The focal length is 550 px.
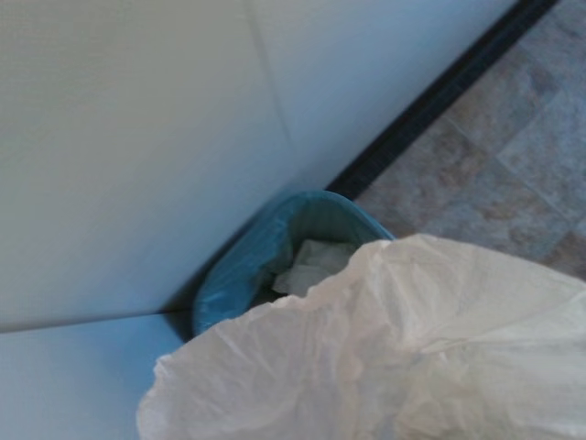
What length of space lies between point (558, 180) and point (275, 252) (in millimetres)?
629

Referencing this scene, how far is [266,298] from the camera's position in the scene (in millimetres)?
901

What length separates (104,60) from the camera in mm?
273

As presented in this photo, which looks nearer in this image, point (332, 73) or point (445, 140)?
point (332, 73)

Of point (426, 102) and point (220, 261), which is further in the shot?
point (426, 102)

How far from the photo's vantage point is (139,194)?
1.372ft

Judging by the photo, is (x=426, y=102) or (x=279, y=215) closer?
(x=279, y=215)

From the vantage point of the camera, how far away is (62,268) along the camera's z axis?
0.41 metres

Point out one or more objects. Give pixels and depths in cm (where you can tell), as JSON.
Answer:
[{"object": "trash bin", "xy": [239, 274], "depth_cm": 72.3}, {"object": "tissue", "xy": [395, 353]}]

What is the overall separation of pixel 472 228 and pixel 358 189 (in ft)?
0.75

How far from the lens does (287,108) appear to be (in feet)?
1.70

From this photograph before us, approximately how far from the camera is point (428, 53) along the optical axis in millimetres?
805

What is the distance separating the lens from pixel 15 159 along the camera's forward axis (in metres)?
0.28

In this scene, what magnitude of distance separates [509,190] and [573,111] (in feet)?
0.65

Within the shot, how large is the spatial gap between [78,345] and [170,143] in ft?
0.76

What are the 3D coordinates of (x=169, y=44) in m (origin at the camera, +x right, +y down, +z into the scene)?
(-0.072, -0.098, 0.303)

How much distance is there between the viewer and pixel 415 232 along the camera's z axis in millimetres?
1067

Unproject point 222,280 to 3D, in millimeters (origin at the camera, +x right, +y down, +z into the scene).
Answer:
(-101, 74, 705)
